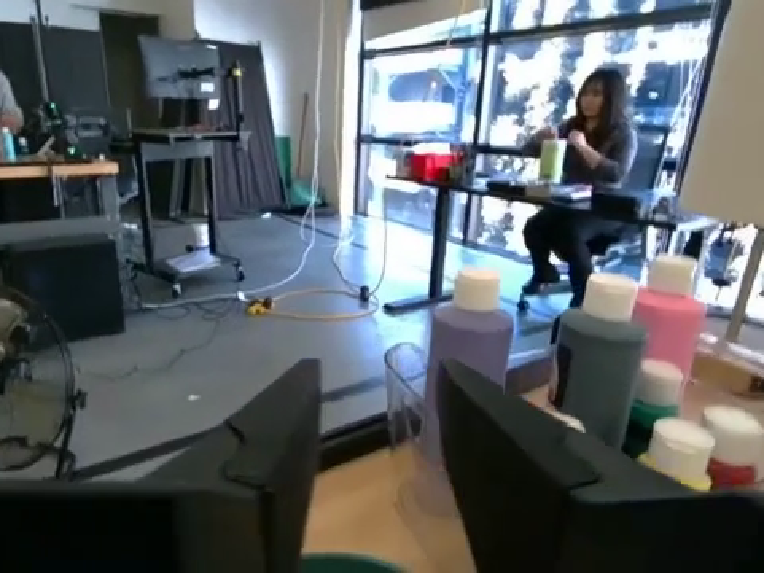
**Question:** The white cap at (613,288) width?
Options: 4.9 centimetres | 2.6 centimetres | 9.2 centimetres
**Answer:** 2.6 centimetres

